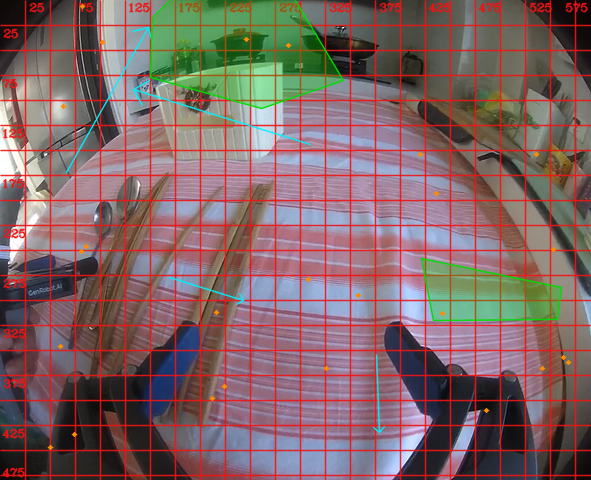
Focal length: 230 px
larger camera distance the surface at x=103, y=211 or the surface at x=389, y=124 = surface at x=389, y=124
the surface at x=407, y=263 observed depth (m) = 0.18
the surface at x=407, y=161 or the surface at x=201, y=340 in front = surface at x=201, y=340
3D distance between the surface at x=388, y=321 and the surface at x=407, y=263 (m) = 0.06
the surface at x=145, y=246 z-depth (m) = 0.19
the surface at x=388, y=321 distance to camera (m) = 0.15
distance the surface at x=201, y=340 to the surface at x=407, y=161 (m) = 0.34
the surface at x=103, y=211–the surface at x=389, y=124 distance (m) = 0.53
